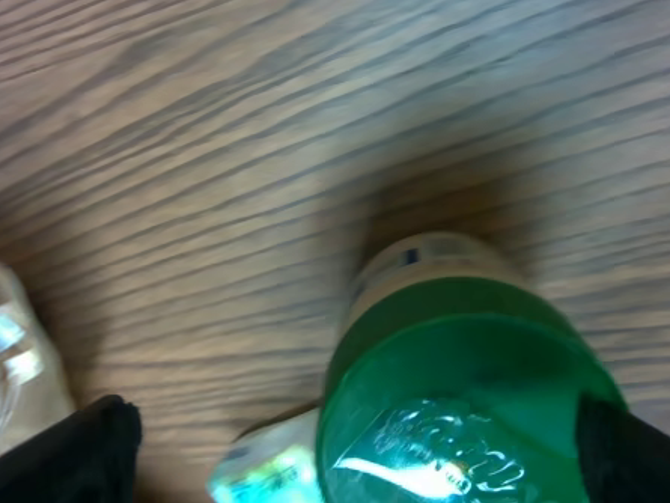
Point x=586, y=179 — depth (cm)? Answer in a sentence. The camera sees point x=586, y=179 at a depth of 15.8 centimeters.
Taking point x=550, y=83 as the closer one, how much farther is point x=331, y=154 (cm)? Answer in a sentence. Point x=331, y=154 is more remote from the camera than point x=550, y=83 by 2.4 centimeters.
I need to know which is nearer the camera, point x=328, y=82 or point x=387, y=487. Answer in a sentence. Comparing point x=328, y=82 with point x=387, y=487, the nearer to the camera is point x=387, y=487.
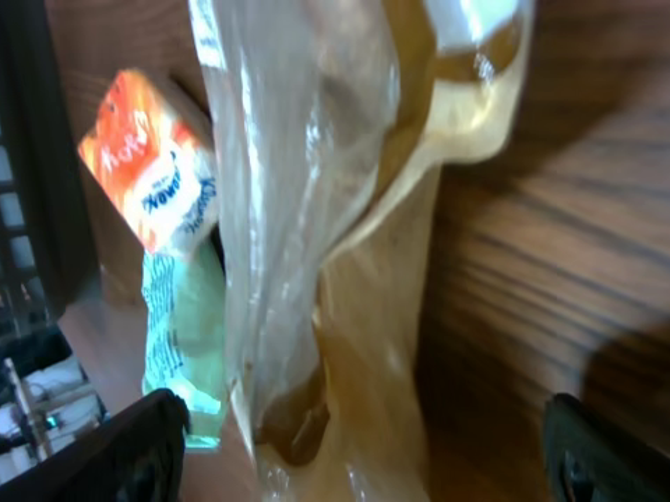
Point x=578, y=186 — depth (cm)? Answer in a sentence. The camera sees point x=578, y=186 at a depth of 8.7 centimeters.
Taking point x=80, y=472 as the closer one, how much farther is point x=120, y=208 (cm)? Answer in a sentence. Point x=120, y=208 is more remote from the camera than point x=80, y=472 by 12.8 centimeters.
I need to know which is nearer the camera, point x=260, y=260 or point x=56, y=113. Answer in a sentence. Comparing point x=260, y=260 with point x=56, y=113, the nearer to the camera is point x=260, y=260.
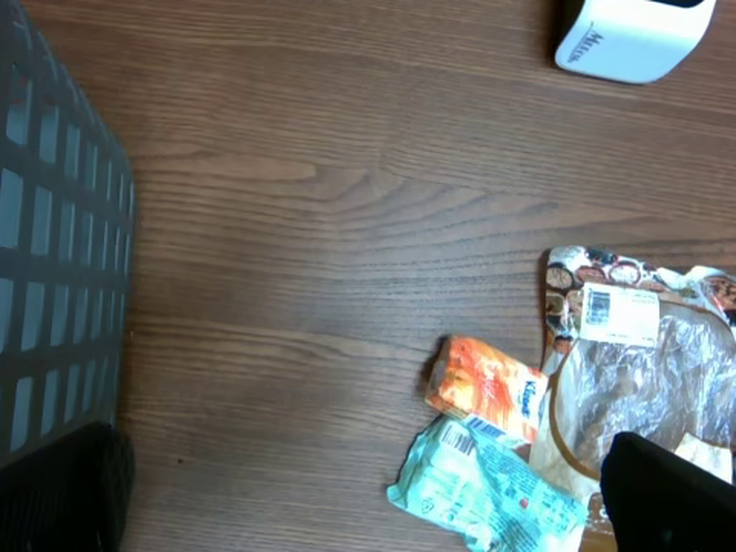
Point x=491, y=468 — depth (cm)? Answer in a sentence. The camera sees point x=491, y=468 at a depth of 33.6 centimeters.
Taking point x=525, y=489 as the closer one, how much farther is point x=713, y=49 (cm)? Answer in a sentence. Point x=713, y=49 is more remote from the camera than point x=525, y=489 by 8.0 centimeters.
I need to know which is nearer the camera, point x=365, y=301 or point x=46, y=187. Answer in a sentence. Comparing point x=365, y=301 with point x=46, y=187, the nearer to the camera is point x=46, y=187.
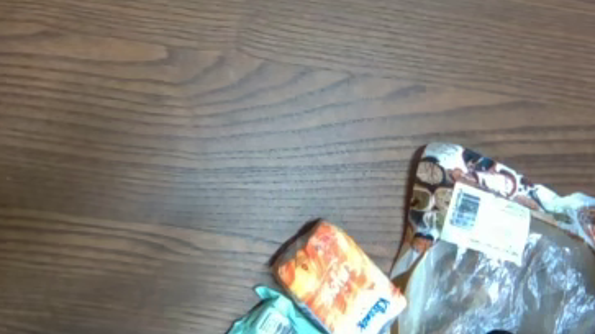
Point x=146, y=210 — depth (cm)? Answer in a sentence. The camera sees point x=146, y=210 at a depth of 34.7 centimeters.
